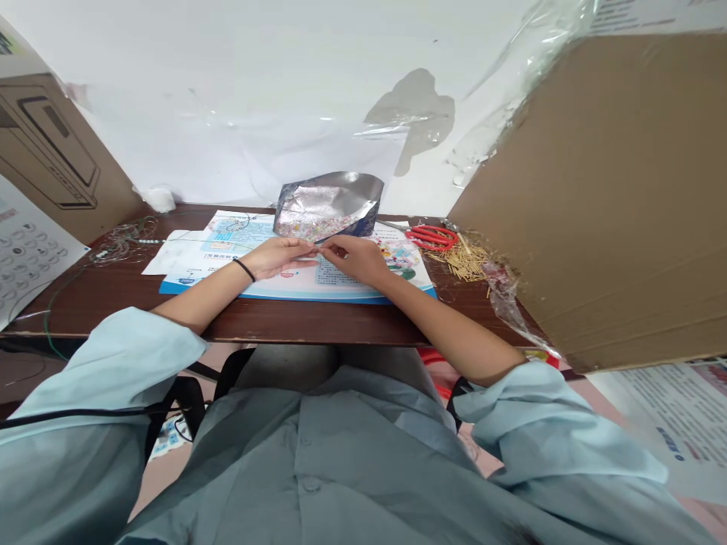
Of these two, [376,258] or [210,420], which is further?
[210,420]

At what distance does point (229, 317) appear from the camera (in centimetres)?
30.9

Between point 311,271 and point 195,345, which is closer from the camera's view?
point 195,345

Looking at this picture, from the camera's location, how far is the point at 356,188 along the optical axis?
50.4cm

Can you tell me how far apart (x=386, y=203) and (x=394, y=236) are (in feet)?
0.397

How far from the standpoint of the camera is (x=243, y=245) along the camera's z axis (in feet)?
1.385

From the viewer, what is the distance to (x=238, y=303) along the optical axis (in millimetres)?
329

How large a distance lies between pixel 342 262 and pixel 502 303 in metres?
0.267

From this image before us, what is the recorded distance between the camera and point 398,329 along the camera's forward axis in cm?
34.8

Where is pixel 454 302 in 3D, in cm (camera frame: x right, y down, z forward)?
(14.1, 6.4, 40.9)

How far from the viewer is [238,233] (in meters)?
0.444

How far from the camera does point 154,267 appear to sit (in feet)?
1.135

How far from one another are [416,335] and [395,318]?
4.2cm

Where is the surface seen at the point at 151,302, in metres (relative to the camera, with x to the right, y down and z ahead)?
(-0.300, 0.058, 0.303)

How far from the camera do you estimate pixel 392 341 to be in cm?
33.5

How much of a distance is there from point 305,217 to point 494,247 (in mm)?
369

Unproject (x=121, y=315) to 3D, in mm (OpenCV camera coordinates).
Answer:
(-250, 60, 218)

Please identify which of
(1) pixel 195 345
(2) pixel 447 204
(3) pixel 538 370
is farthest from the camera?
(2) pixel 447 204

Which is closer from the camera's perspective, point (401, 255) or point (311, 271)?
point (311, 271)

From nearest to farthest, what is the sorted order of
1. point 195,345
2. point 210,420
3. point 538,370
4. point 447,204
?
point 195,345 < point 538,370 < point 210,420 < point 447,204

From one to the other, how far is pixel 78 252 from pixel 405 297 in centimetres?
53.4

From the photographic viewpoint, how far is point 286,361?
0.430m

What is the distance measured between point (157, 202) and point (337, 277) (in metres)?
0.420
